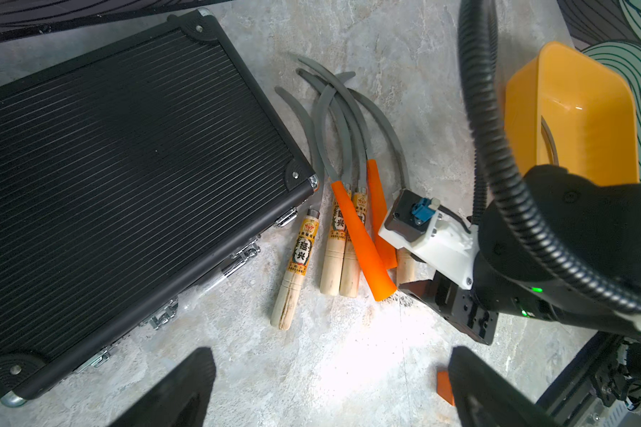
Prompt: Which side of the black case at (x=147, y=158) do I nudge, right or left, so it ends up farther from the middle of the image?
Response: right

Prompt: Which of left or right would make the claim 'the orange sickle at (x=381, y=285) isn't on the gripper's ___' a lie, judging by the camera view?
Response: right

